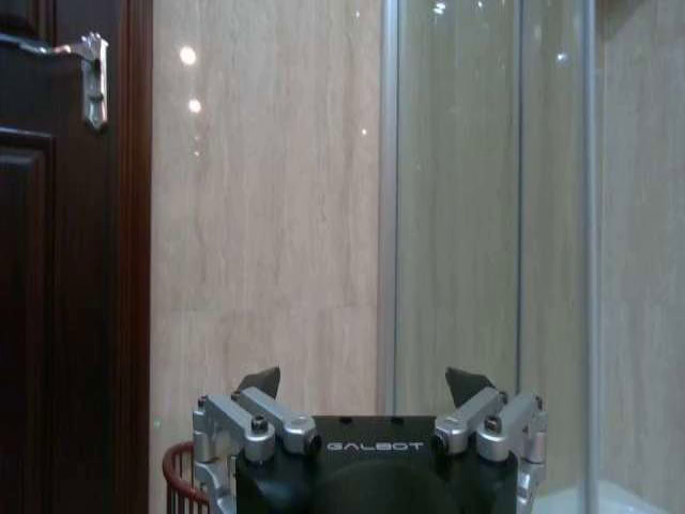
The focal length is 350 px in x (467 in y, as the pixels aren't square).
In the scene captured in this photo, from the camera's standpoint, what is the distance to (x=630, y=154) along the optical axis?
105.8 cm

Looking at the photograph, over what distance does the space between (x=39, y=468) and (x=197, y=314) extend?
14.63 inches

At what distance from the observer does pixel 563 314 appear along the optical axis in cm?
45.9

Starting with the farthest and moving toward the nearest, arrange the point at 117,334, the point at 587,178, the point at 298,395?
the point at 298,395
the point at 117,334
the point at 587,178

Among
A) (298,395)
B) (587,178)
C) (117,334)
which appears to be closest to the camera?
(587,178)

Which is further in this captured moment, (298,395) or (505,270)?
(298,395)

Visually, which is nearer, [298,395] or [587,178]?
[587,178]

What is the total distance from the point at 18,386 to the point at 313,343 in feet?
1.821

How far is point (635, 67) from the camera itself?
1.063 m

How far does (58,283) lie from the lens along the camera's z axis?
670mm

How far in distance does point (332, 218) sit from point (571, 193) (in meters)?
0.454

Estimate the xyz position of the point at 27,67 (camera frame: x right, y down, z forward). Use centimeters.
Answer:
(-60.3, -27.7, 65.4)

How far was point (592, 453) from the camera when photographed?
16.97 inches

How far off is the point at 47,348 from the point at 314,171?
0.581 meters

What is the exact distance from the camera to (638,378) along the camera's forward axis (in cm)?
101.1

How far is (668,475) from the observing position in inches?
37.15

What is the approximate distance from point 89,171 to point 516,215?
78.3 cm

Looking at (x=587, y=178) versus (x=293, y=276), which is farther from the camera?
(x=293, y=276)

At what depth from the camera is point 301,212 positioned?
2.450 feet

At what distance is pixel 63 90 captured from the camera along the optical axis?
2.202ft

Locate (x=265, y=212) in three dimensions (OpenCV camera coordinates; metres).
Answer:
(-0.167, -0.080, 0.720)

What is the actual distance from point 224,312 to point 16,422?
1.338ft

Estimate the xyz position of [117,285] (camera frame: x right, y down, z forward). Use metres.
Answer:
(-0.410, 0.028, 0.617)
